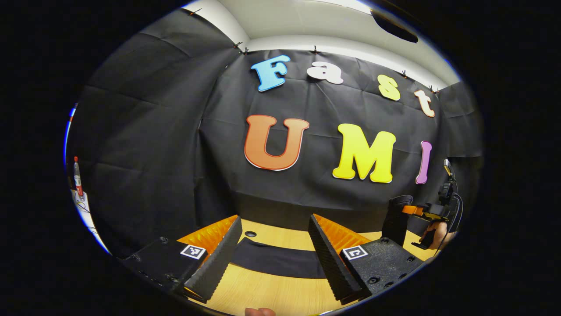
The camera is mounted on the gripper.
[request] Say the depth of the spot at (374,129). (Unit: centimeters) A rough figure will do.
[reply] Roughly 57 centimeters.
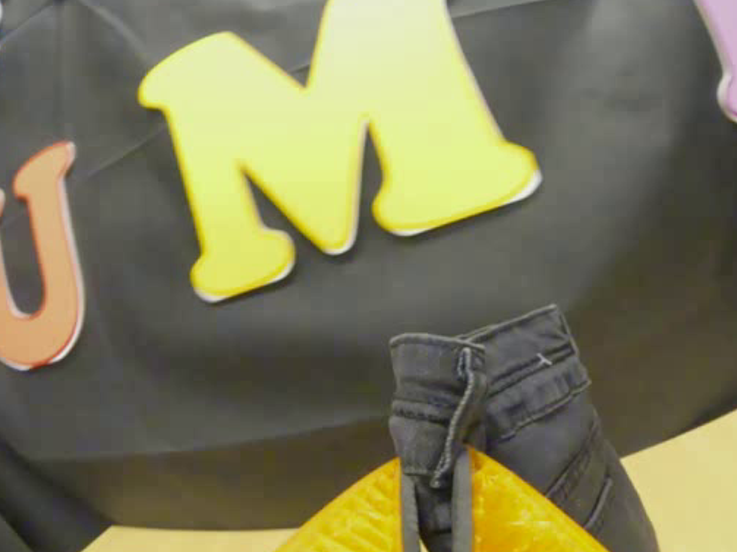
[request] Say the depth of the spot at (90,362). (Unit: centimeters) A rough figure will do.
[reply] Roughly 56 centimeters.
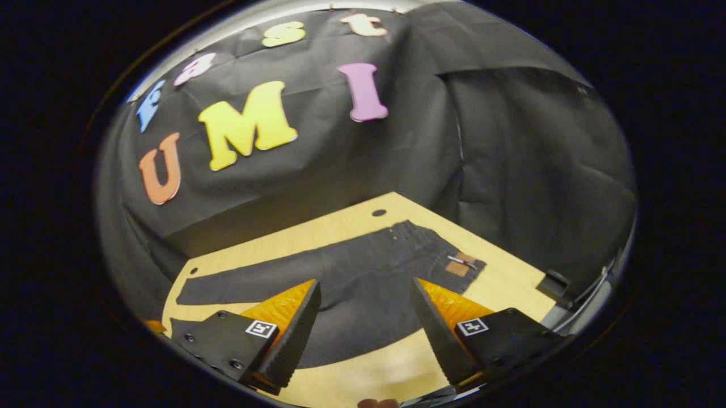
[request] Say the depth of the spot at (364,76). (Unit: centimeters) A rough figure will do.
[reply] Roughly 53 centimeters.
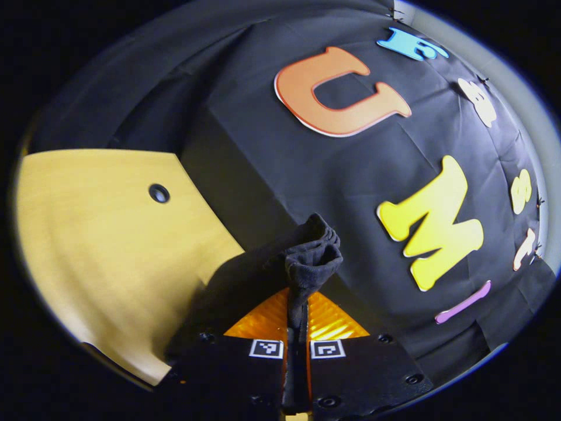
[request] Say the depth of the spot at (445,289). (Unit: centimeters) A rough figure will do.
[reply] Roughly 36 centimeters.
